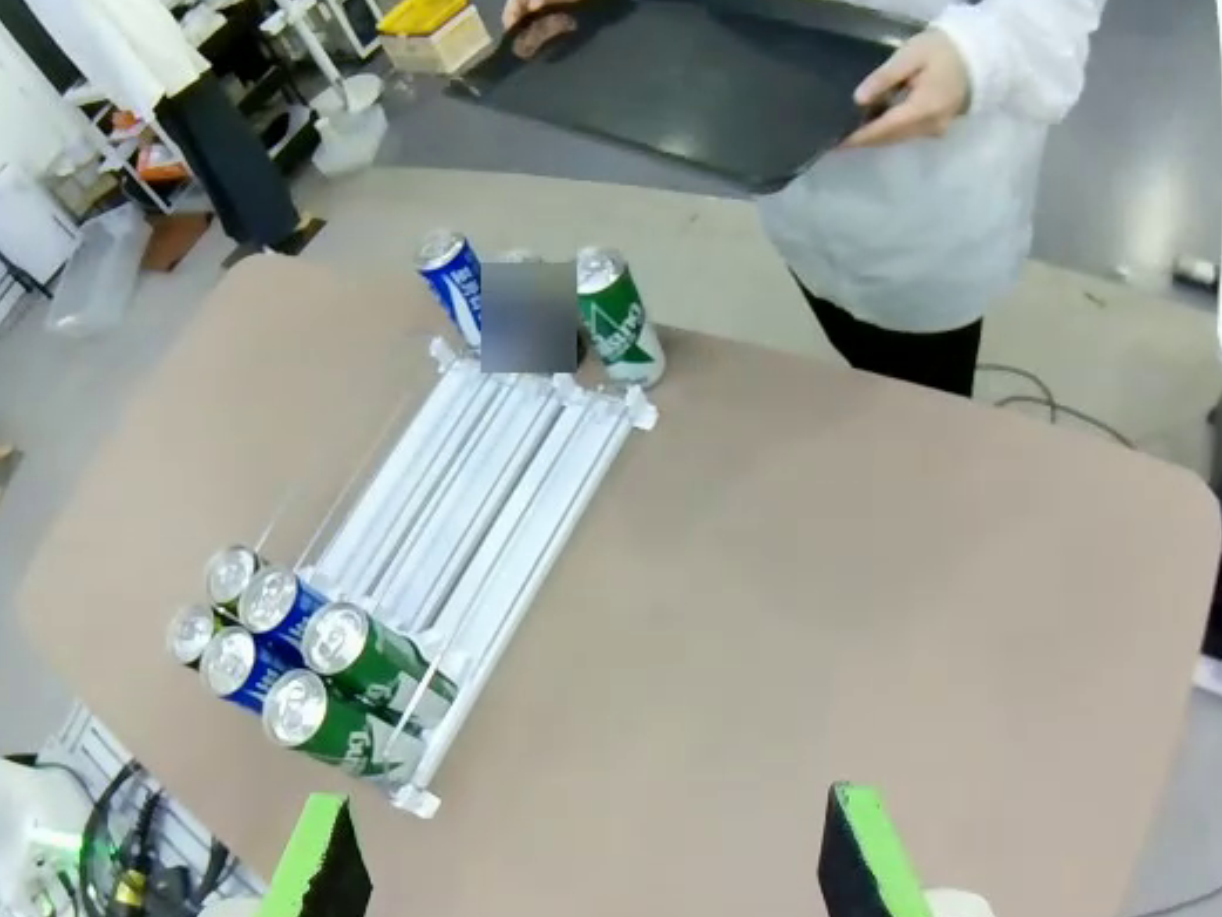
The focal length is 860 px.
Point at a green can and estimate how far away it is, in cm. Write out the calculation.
Position in the image: (627, 343)
Opposite edges: (586, 331), (644, 305)
Size in pixels = √((644 - 586)² + (331 - 305)²) = 64 px
True size ≈ 5.1 cm
Distance from the camera = focal length · true size / size in pixels = 860 · 5.1 / 64 = 68.5 cm
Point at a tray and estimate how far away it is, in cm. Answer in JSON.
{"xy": [737, 90], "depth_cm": 58.3}
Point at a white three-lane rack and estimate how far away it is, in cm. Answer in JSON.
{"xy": [446, 547], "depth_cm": 71.2}
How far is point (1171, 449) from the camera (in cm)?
144.9
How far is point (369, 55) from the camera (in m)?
3.17
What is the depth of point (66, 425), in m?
2.71
